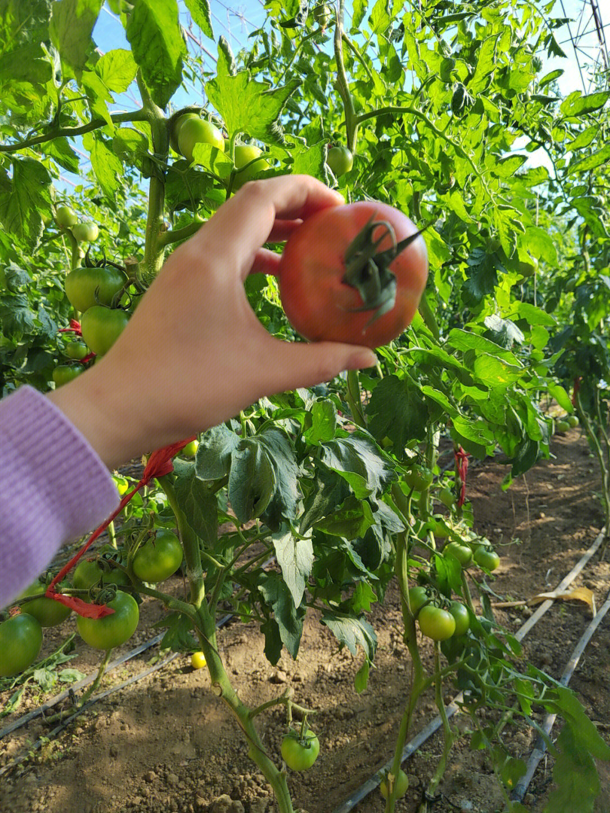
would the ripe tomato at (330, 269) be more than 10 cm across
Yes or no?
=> No.
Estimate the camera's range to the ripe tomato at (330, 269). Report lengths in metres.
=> 0.393 m.
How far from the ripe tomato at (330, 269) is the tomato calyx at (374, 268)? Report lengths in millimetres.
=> 32 mm.
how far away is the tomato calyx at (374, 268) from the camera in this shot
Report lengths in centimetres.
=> 37.2 cm.
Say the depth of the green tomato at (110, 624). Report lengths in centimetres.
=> 57.3 cm.
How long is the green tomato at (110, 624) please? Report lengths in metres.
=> 0.053 m.
